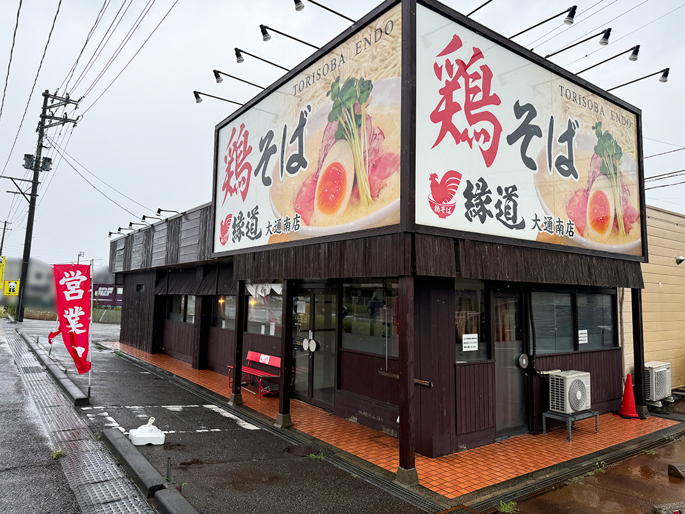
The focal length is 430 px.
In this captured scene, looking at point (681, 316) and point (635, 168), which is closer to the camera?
point (635, 168)

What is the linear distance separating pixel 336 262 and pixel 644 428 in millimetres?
6937

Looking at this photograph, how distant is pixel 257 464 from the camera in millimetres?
6109

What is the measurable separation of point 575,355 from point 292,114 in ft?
24.5

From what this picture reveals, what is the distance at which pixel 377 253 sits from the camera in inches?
237

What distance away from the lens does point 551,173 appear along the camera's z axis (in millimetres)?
7508

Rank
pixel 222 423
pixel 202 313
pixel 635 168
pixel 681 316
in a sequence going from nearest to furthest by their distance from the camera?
1. pixel 222 423
2. pixel 635 168
3. pixel 681 316
4. pixel 202 313

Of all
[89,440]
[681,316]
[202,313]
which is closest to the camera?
[89,440]

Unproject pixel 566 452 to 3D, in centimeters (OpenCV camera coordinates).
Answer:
(360, 315, 691)

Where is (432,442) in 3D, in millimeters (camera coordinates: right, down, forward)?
(1349, 2786, 6465)

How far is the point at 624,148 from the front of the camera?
9305mm

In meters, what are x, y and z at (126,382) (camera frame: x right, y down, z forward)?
(-5.96, 3.45, 11.83)

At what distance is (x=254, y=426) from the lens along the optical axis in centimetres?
807

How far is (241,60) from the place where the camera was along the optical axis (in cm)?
803

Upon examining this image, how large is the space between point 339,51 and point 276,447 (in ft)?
21.3

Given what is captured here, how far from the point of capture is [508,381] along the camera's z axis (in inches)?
305

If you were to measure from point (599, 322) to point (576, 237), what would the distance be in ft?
9.57

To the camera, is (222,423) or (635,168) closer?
(222,423)

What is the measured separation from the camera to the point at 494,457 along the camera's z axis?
6.62 m

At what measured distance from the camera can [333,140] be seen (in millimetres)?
6980

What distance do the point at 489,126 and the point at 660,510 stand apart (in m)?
5.16

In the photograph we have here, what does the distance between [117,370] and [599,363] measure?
534 inches

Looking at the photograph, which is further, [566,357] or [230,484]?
[566,357]
